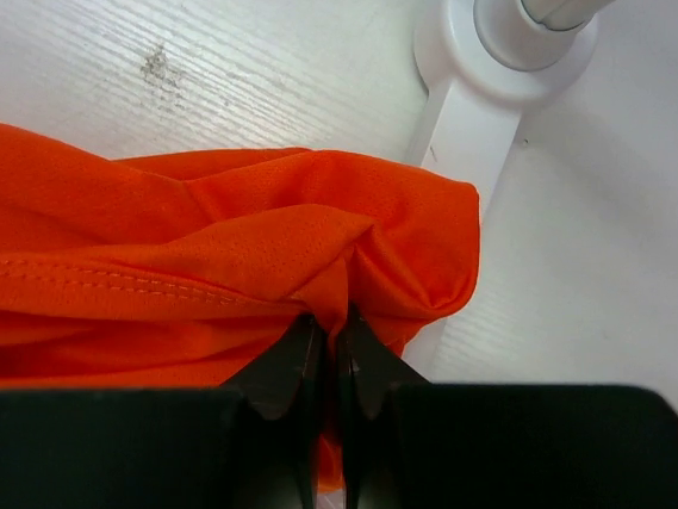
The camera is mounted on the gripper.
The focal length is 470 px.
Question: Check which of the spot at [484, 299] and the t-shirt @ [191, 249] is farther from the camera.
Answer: the spot at [484, 299]

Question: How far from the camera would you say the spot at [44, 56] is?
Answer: 16.3 cm

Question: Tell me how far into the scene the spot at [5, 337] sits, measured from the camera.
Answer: 12.9 cm

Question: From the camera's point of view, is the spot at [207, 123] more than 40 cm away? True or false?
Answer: false

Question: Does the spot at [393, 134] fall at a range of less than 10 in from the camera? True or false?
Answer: true

